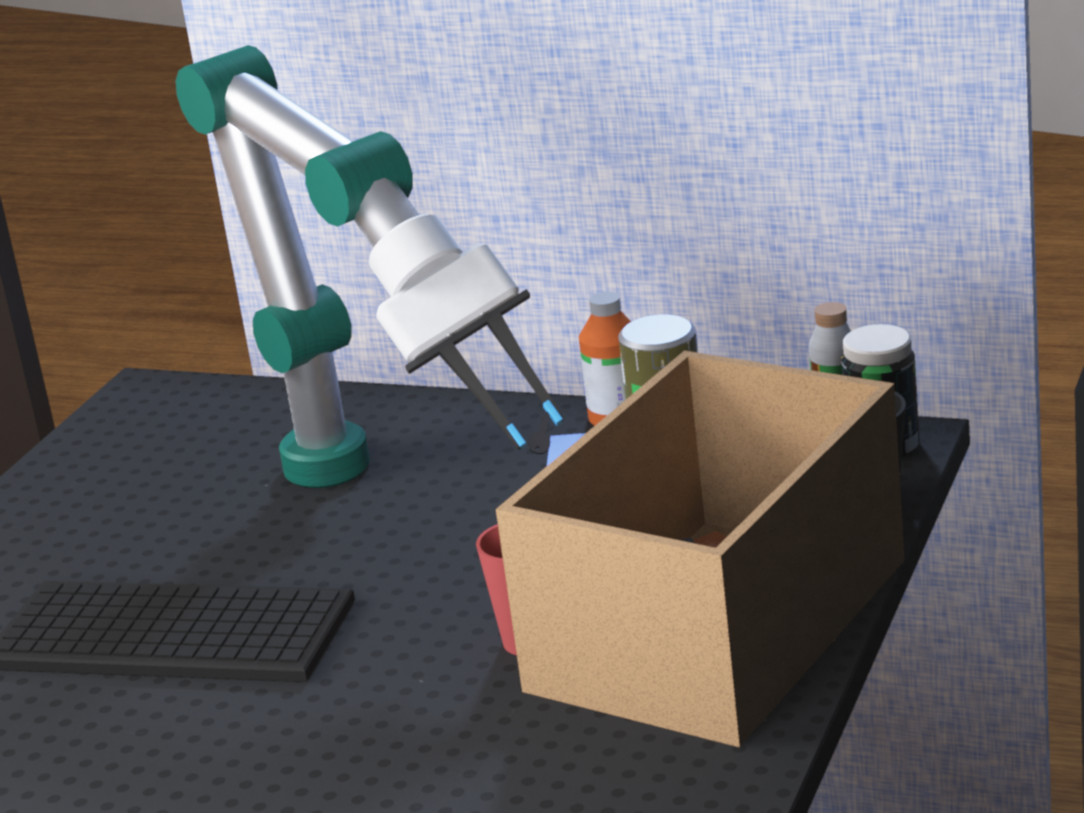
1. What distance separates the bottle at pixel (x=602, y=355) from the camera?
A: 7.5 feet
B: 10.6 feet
A
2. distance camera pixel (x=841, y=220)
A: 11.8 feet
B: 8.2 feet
B
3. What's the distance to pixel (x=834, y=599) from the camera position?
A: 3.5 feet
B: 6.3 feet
B
